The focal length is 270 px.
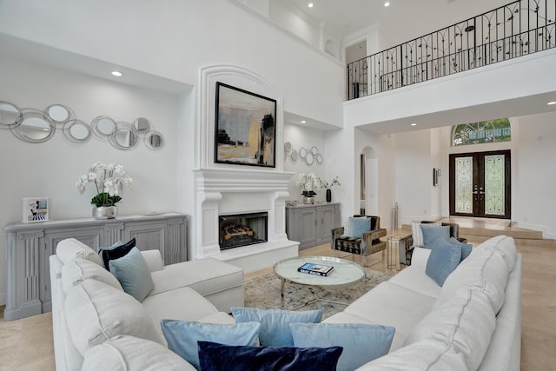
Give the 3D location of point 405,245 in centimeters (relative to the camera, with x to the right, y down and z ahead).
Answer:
(175, 83, 365)

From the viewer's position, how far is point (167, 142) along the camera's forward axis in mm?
4375

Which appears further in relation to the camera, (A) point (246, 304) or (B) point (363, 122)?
(B) point (363, 122)

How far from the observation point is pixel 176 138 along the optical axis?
14.6 feet

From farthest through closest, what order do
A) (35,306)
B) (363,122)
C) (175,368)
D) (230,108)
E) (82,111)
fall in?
(363,122)
(230,108)
(82,111)
(35,306)
(175,368)

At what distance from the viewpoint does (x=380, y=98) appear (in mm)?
6051

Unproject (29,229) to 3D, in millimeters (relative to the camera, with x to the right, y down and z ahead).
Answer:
(-2647, 471, 2822)

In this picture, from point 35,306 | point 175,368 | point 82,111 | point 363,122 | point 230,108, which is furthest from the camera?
point 363,122

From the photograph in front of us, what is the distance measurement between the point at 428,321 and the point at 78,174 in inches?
165

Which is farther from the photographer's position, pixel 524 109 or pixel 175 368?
pixel 524 109

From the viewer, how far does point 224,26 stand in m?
4.37

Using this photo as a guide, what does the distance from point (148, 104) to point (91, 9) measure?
1326mm

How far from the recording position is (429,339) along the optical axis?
903mm

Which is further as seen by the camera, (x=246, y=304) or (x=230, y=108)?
(x=230, y=108)

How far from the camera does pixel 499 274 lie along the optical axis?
5.10 feet

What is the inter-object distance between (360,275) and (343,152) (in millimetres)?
4428

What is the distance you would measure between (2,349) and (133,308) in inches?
89.9

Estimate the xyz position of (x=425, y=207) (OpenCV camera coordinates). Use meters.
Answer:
(4.84, 0.71, 8.73)

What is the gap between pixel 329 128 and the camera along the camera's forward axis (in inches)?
265

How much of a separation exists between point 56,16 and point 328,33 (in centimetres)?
615

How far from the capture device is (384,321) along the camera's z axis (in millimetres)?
1798

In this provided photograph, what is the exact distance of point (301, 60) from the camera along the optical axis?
18.7 feet

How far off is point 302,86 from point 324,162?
2160mm
